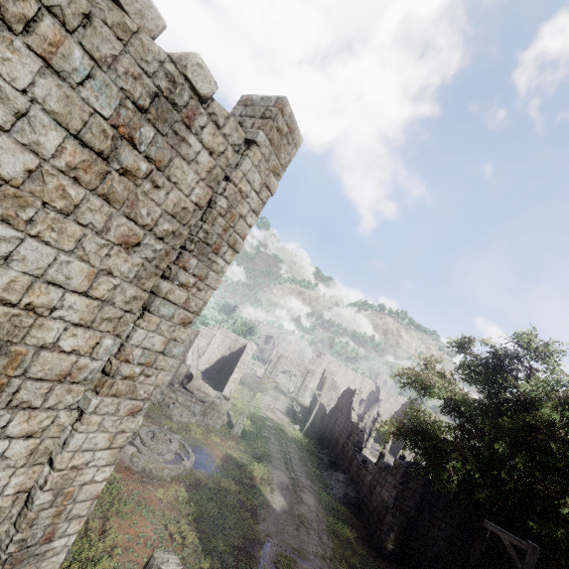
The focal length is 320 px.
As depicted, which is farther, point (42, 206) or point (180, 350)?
point (180, 350)

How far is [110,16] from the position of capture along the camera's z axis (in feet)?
13.4

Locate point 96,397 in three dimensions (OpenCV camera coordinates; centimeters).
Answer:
(-330, 198, 566)

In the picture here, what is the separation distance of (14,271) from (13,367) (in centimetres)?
146

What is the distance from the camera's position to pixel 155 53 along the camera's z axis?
4.67 meters

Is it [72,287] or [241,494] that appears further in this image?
[241,494]

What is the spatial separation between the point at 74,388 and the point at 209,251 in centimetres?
338

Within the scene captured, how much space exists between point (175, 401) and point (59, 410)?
745 inches

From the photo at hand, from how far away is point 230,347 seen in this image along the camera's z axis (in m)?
42.7

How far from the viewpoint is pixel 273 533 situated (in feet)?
46.3

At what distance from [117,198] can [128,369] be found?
3.13 m

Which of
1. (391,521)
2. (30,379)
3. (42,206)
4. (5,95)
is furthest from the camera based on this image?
(391,521)

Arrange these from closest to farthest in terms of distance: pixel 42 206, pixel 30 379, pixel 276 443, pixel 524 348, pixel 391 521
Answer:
pixel 42 206
pixel 30 379
pixel 524 348
pixel 391 521
pixel 276 443

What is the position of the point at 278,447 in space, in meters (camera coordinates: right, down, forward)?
(-0.48, 13.00, 25.69)

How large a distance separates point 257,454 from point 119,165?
70.5ft

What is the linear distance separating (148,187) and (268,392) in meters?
46.4

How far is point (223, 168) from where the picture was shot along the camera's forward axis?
256 inches

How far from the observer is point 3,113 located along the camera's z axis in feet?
11.9

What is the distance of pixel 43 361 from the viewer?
4.96 m

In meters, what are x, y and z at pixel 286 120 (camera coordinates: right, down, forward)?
(0.04, -3.70, 7.09)

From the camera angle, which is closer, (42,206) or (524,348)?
(42,206)

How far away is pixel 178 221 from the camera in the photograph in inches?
239

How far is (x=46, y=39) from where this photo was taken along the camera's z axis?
368 cm
